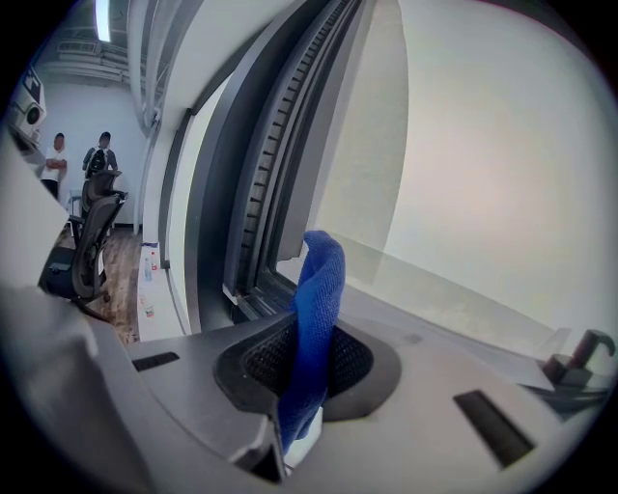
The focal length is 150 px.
* **distance the blue cloth at (316, 308) to point (273, 246) (centimetres):** 8
* **depth to the blue cloth at (316, 308) (centimetres):** 8
* **point (304, 371) depth (centimetres):** 8
* **lens-to-point (229, 250) distance (centimetres):** 14
